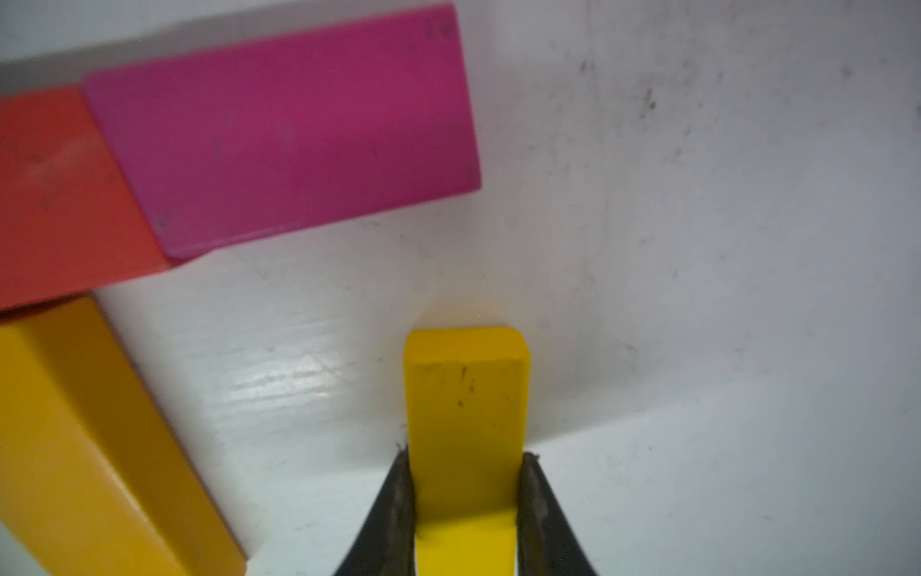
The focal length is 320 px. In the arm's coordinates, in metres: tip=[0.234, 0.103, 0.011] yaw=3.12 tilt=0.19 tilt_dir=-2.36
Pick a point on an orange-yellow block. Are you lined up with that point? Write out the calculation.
Orange-yellow block: at (89, 439)
Spot straight below the gripper: (460, 471)
Gap right in the image ~ -0.081 m
Gap up in the image ~ 0.028 m
Image right, in the arm's axes = (cos(yaw), sin(yaw)) = (cos(3.12), sin(3.12)) = (-1.000, 0.022)
Image up, in the arm's axes = (-sin(yaw), cos(yaw)) = (-0.022, -1.000)
Move = gap right * image right + gap up * image up = -0.081 * (-1.000, 0.022) + 0.028 * (-0.022, -1.000) = (0.080, -0.030) m
Target = tip + move = (0.234, 0.103) + (0.080, -0.030) = (0.314, 0.073) m
Distance to move = sqrt(0.080**2 + (-0.030)**2) = 0.085 m
Lined up (within 0.02 m)? 0.085 >= 0.02, so no
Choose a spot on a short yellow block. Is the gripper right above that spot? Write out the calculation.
Short yellow block: at (465, 378)
Spot straight below the gripper: (460, 471)
Gap right in the image ~ -0.001 m
Gap up in the image ~ 0.035 m
Image right, in the arm's axes = (cos(yaw), sin(yaw)) = (cos(3.12), sin(3.12)) = (-1.000, 0.022)
Image up, in the arm's axes = (-sin(yaw), cos(yaw)) = (-0.022, -1.000)
Move = gap right * image right + gap up * image up = -0.001 * (-1.000, 0.022) + 0.035 * (-0.022, -1.000) = (0.000, -0.035) m
Target = tip + move = (0.234, 0.103) + (0.000, -0.035) = (0.234, 0.068) m
Distance to move = sqrt(0.000**2 + (-0.035)**2) = 0.035 m
Lined up (within 0.02 m)? 0.035 >= 0.02, so no
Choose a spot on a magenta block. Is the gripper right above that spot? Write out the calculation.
Magenta block: at (283, 126)
Spot straight below the gripper: (460, 471)
Gap right in the image ~ -0.033 m
Gap up in the image ~ 0.085 m
Image right, in the arm's axes = (cos(yaw), sin(yaw)) = (cos(3.12), sin(3.12)) = (-1.000, 0.022)
Image up, in the arm's axes = (-sin(yaw), cos(yaw)) = (-0.022, -1.000)
Move = gap right * image right + gap up * image up = -0.033 * (-1.000, 0.022) + 0.085 * (-0.022, -1.000) = (0.031, -0.086) m
Target = tip + move = (0.234, 0.103) + (0.031, -0.086) = (0.265, 0.017) m
Distance to move = sqrt(0.031**2 + (-0.086)**2) = 0.091 m
Lined up (within 0.02 m)? 0.091 >= 0.02, so no
